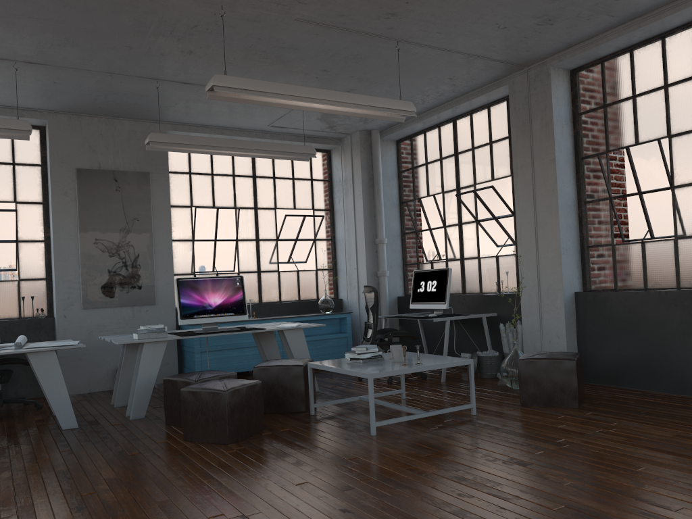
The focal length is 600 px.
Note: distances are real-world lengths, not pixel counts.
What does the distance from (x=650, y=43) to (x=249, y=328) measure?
4640 mm

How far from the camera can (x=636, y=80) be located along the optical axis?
219 inches

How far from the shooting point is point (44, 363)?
4987 millimetres

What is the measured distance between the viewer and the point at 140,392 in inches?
211

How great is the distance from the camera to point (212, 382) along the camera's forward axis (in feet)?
14.9

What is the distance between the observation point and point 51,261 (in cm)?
708

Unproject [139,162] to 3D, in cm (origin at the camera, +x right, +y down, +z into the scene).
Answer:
(-254, -140, 738)

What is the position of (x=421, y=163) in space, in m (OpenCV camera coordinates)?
(1.05, -1.56, 8.31)

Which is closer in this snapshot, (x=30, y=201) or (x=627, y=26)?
(x=627, y=26)

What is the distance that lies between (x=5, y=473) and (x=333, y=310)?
549 cm

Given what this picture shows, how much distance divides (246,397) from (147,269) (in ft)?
11.6

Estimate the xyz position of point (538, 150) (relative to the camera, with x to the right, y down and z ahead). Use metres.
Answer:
(1.98, -1.29, 6.14)

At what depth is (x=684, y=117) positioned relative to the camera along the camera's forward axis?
17.0ft

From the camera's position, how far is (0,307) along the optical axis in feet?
22.4

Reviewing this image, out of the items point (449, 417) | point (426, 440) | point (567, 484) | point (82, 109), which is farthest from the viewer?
point (82, 109)

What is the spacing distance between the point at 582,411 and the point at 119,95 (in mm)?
5535

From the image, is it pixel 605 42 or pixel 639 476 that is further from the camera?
pixel 605 42

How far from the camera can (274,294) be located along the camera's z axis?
8.58m

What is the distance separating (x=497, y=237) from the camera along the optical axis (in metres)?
7.42

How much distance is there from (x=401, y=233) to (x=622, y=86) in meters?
3.73

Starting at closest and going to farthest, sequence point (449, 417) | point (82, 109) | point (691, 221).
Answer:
1. point (449, 417)
2. point (691, 221)
3. point (82, 109)

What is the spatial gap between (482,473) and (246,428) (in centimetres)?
183

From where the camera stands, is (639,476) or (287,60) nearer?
(639,476)
